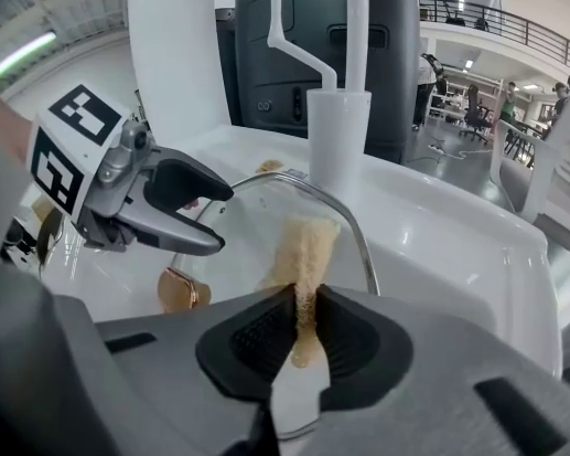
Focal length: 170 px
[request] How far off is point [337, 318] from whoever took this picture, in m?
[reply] ~0.067m.
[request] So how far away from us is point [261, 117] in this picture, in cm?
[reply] ~45.6cm.
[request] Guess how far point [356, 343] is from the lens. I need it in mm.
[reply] ~55mm.
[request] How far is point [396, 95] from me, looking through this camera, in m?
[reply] ~0.241m.
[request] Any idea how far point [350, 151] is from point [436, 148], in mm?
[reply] ~2429mm.
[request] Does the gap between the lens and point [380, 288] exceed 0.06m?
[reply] Yes.
